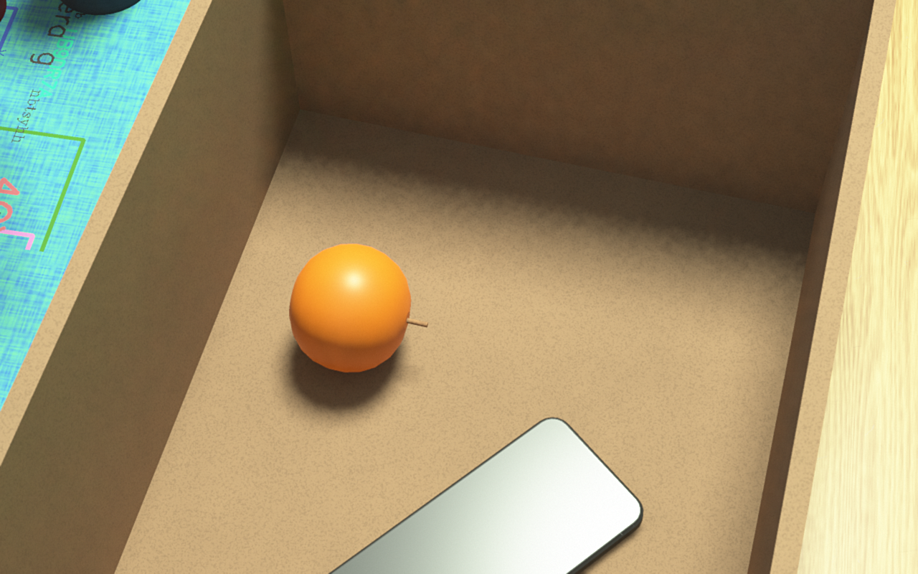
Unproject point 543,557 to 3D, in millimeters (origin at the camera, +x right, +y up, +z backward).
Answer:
(38, -123, -776)

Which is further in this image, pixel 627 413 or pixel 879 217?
pixel 879 217

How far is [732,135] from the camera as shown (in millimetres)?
850

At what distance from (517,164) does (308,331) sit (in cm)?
17.0

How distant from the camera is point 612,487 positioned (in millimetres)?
795

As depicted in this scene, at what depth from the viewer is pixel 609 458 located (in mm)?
812

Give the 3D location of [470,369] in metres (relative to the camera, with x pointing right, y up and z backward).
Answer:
(0.006, -0.041, -0.839)

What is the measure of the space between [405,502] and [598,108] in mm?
222

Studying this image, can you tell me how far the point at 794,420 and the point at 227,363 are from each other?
30.7 centimetres

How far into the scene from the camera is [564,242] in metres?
0.88

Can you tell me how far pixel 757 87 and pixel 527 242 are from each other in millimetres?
145

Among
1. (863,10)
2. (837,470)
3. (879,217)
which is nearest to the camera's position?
(863,10)

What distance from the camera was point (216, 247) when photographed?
2.736ft

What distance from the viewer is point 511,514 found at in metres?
0.79

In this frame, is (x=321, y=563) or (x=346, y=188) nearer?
(x=321, y=563)

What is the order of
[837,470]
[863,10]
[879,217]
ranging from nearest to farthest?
[863,10]
[837,470]
[879,217]

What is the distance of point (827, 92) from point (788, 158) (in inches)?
2.24

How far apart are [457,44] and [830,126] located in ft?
0.61

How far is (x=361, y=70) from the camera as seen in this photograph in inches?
34.87

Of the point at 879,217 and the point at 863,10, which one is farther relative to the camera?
the point at 879,217

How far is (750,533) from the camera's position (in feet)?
2.59

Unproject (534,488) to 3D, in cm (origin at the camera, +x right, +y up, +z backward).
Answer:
(3.5, -9.4, -79.5)

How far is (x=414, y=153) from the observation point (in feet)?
2.99
